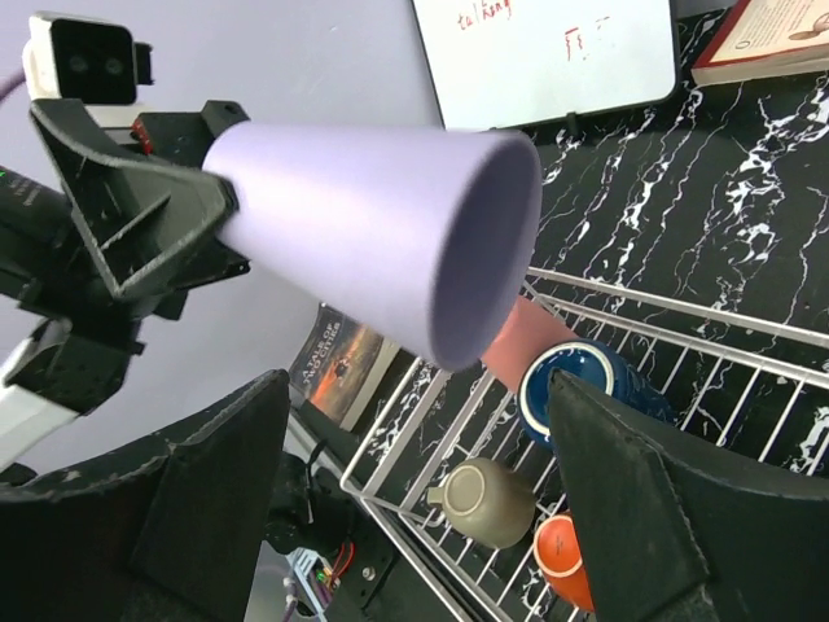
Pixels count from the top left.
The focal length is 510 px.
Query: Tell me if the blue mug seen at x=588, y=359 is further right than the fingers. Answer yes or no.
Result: Yes.
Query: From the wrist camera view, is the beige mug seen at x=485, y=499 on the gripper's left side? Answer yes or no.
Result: No.
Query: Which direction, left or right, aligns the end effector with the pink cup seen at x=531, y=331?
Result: right
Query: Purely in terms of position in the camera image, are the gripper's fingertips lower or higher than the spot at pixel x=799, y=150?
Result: Lower.
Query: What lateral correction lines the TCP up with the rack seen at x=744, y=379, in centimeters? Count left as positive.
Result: -25.8
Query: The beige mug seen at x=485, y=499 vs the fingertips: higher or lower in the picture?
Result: Lower.
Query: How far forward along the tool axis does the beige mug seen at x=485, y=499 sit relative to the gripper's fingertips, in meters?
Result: 0.060
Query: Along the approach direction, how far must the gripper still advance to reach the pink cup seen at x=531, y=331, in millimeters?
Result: 162
